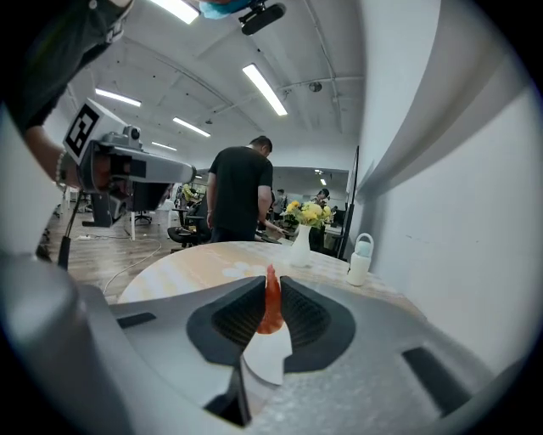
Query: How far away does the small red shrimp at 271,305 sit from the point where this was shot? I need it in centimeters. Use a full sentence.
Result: Seen from the camera, the small red shrimp at 271,305 lies at a depth of 9.6 cm.
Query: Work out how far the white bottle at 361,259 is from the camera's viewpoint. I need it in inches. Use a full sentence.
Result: The range from the camera to the white bottle at 361,259 is 17.7 in.
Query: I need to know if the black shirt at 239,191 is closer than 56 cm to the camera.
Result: no
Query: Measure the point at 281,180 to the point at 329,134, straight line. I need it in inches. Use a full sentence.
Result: The vector from the point at 281,180 to the point at 329,134 has a length of 111.3 in.
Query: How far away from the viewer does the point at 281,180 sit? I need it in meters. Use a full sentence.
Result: The z-distance from the camera to the point at 281,180 is 5.404 m.
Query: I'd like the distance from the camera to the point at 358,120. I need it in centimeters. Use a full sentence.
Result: The distance from the camera to the point at 358,120 is 206.9 cm.
